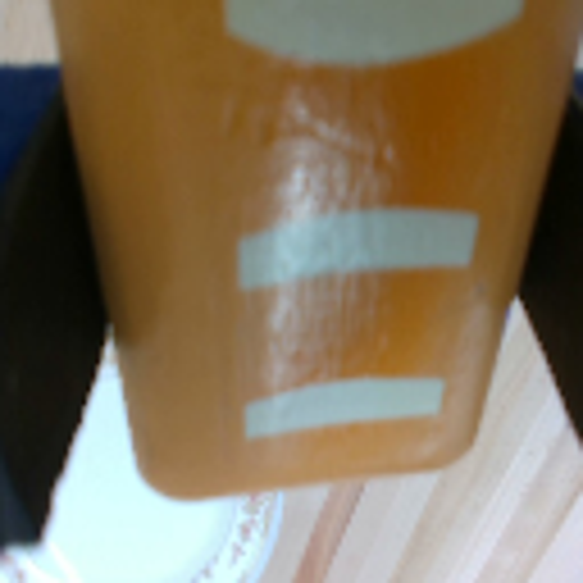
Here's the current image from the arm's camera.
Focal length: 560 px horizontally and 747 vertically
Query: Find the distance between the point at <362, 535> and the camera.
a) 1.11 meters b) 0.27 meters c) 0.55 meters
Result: c
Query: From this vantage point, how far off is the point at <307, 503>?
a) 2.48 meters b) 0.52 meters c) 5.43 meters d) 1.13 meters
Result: b
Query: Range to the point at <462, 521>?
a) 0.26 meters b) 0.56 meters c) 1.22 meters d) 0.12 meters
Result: b
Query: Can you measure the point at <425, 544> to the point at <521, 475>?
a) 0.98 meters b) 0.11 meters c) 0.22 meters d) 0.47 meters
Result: b
